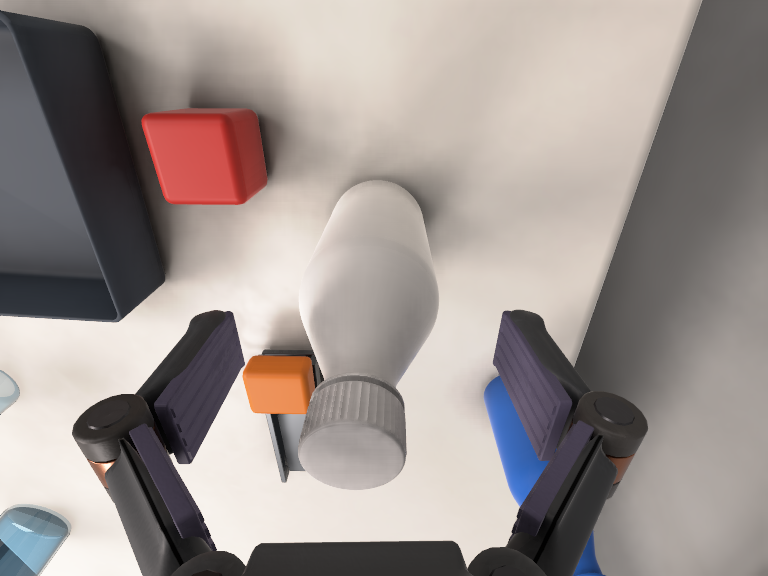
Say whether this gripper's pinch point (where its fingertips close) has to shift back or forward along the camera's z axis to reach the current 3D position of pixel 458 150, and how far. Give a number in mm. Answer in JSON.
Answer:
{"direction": "forward", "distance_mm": 114}

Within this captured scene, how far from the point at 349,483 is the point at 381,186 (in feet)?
0.603

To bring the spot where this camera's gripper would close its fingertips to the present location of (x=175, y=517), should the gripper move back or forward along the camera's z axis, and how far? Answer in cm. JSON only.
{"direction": "back", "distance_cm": 6.9}

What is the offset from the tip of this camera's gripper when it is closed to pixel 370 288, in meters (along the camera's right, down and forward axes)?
(0.000, -0.018, 0.007)

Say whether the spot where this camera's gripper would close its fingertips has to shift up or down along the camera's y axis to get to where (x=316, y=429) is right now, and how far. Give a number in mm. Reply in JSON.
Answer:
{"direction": "down", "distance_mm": 21}

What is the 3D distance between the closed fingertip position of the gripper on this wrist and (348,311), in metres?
0.012

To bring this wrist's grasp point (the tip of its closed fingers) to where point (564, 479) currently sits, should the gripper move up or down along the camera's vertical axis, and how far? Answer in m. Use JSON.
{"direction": "down", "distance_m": 0.021}

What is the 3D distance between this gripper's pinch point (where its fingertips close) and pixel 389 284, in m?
0.024

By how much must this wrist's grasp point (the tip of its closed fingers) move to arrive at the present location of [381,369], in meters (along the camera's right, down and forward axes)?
(0.005, 0.010, -0.013)

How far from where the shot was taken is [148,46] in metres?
0.223

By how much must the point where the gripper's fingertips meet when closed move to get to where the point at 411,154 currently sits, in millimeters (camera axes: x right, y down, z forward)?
(25, -112, 116)

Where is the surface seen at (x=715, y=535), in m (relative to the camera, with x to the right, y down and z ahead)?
(0.521, 0.389, 0.562)

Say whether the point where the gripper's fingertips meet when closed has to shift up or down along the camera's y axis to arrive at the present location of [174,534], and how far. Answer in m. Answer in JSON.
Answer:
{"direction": "down", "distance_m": 0.028}

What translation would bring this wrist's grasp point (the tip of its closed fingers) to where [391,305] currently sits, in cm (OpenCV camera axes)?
(0.9, -1.1, 0.6)

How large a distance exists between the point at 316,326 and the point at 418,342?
43mm

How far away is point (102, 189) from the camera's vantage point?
0.229 meters

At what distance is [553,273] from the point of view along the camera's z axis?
29.5 cm

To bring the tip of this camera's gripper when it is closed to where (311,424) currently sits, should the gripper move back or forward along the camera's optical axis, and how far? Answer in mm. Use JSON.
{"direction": "back", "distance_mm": 34}

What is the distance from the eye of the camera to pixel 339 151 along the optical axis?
9.91 inches
